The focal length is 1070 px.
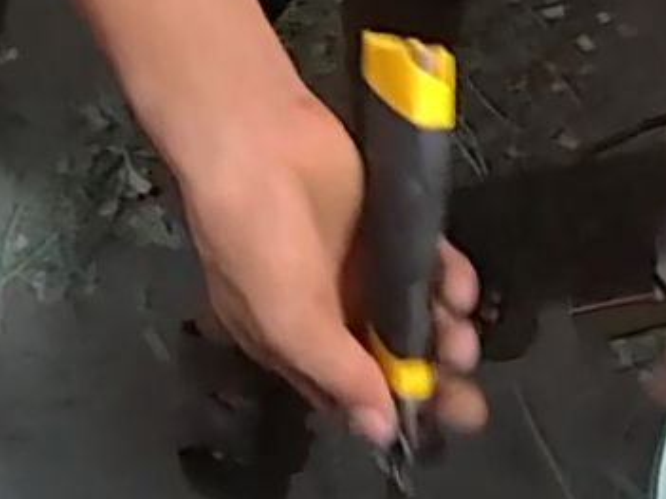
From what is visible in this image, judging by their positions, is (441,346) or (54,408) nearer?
(441,346)

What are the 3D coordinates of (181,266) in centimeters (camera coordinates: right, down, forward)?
(-17.7, 2.0, 126.6)

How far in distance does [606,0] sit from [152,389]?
751 mm

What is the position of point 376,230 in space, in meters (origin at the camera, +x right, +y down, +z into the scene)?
(0.016, -0.007, 0.390)

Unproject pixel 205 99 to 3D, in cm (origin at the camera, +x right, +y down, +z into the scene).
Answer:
(-4.4, -5.3, 37.8)

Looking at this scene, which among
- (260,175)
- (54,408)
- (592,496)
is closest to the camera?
(260,175)

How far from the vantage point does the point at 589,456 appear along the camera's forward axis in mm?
1132

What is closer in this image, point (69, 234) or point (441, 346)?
point (441, 346)

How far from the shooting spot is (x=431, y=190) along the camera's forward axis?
0.365 m

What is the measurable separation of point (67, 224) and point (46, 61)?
0.798 ft

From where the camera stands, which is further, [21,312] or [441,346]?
[21,312]

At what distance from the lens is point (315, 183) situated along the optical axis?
383 millimetres

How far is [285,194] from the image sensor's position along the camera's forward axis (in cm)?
37.6

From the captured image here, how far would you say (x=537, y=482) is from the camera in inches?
44.06

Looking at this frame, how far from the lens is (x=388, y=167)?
0.381m

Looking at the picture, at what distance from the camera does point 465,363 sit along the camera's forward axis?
37.5 centimetres

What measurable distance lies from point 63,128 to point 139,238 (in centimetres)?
18.9

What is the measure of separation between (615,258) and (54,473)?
0.677 m

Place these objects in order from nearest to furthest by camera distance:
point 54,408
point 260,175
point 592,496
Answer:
1. point 260,175
2. point 592,496
3. point 54,408

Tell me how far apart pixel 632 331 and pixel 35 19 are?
2.829 feet

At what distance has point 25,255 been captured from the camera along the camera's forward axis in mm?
1317

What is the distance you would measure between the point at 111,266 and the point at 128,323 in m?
0.078

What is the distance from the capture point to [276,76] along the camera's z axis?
0.387m
